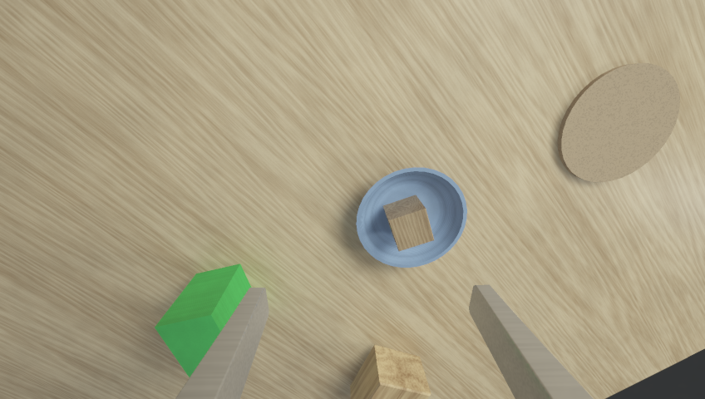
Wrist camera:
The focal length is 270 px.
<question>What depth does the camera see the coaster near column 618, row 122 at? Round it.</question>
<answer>About 0.20 metres.</answer>
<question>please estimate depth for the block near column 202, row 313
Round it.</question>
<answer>About 0.19 metres.</answer>
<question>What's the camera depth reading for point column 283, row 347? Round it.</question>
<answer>About 0.28 metres.</answer>
